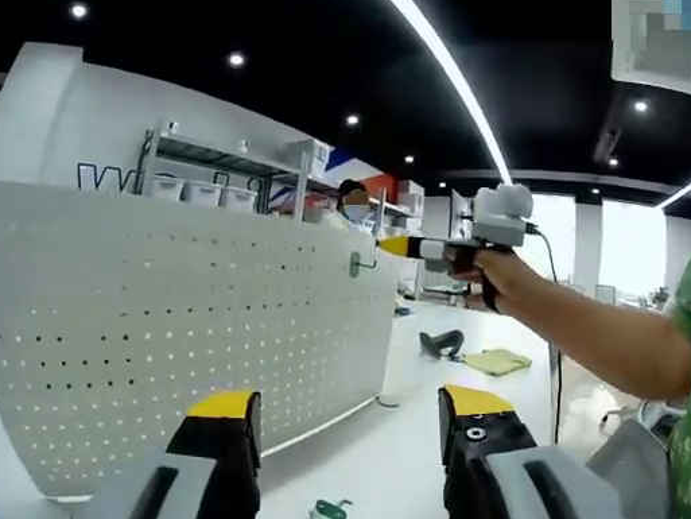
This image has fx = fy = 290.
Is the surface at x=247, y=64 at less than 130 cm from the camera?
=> No.
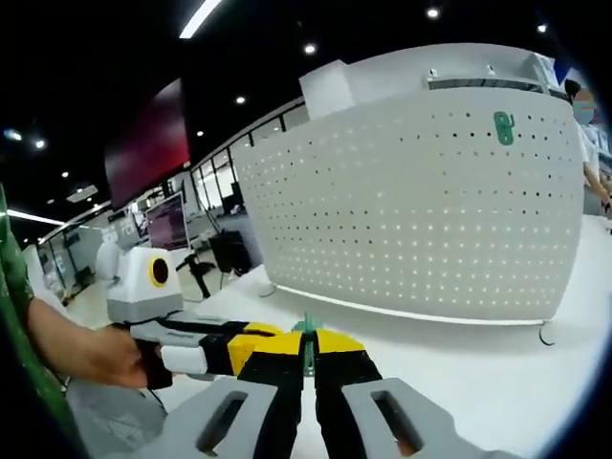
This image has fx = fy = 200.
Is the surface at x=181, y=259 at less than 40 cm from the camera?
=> No.
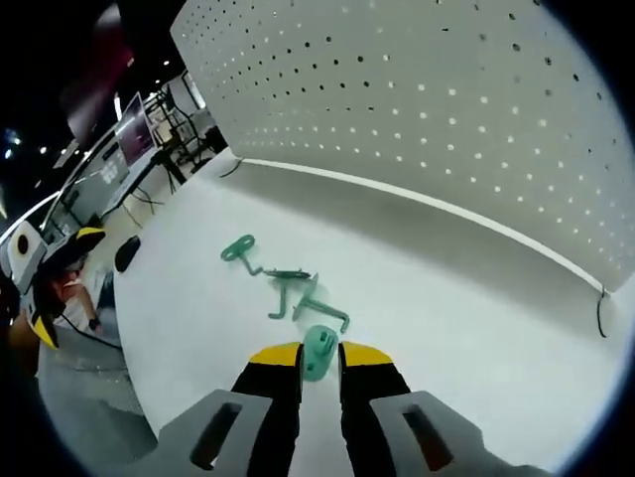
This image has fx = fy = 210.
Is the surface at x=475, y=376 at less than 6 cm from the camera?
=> No.
